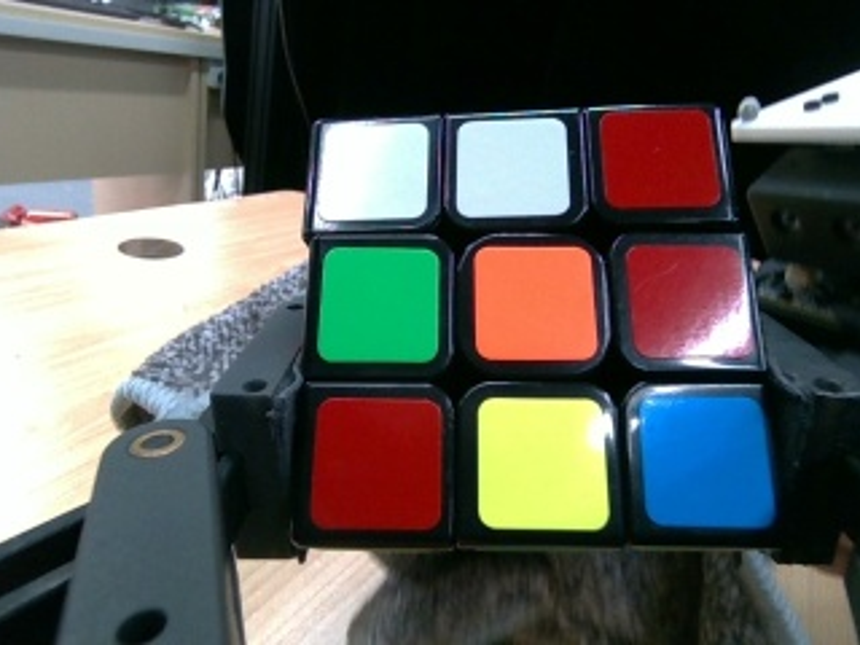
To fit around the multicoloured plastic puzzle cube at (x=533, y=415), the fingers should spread 62 millimeters.
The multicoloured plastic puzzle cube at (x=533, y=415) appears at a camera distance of 77 millimeters.
